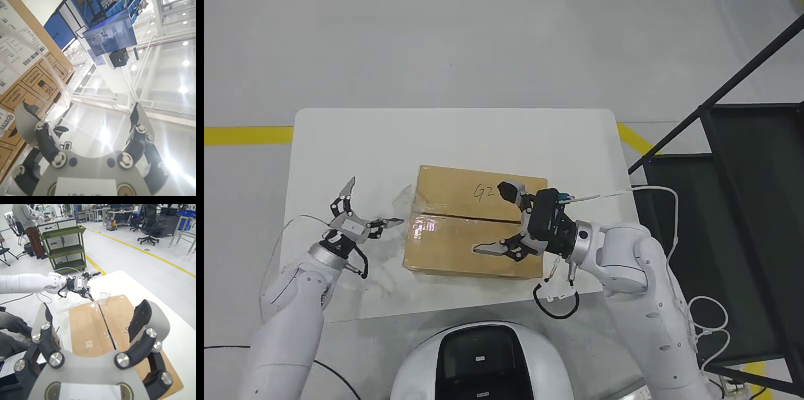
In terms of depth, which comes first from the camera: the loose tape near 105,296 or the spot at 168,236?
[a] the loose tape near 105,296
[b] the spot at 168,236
[a] the loose tape near 105,296
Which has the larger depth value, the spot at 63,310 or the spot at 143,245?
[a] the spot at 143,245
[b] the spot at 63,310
[a] the spot at 143,245
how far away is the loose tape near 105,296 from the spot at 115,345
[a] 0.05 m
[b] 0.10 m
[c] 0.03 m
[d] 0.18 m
[d] 0.18 m
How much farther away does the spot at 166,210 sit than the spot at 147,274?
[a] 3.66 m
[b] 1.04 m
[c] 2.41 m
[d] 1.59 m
[b] 1.04 m
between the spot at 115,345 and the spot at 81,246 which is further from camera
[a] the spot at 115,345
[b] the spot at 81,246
[b] the spot at 81,246
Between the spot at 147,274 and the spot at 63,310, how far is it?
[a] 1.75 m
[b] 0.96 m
[a] 1.75 m
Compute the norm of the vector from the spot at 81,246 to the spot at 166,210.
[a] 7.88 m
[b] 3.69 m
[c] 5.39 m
[b] 3.69 m
